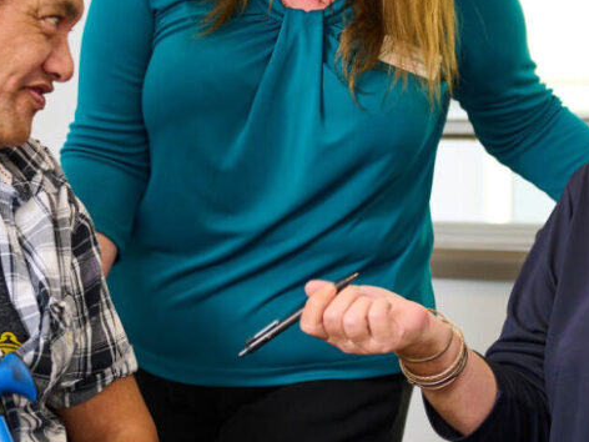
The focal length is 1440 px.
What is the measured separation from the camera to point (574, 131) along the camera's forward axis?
2.14 m

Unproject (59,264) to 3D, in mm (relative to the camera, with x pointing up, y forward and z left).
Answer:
(-48, 1628, 264)

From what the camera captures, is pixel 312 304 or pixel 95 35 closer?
pixel 312 304

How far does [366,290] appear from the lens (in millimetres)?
1561

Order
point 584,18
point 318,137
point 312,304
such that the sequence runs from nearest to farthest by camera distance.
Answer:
point 312,304, point 318,137, point 584,18

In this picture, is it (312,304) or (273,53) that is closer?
(312,304)

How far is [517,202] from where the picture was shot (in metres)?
3.35

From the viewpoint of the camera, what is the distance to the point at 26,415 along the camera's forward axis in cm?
156

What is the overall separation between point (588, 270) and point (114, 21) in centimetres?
69

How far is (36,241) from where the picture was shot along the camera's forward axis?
1.60 m

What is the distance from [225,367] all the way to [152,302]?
0.45ft

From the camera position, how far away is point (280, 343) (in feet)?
6.13

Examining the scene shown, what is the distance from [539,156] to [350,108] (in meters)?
0.40

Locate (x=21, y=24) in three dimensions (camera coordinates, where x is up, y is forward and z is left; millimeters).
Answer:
(202, 1483, 281)

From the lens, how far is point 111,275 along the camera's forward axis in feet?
6.52

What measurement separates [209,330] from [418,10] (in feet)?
1.65

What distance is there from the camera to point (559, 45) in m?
3.32

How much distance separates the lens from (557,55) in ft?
10.9

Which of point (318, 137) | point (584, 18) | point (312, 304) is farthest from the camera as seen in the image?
point (584, 18)

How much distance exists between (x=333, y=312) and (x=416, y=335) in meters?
0.11

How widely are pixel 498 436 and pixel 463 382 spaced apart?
0.30 feet

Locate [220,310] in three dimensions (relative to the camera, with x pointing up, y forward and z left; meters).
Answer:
(-0.12, 1.90, 0.10)

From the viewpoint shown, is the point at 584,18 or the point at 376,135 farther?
the point at 584,18
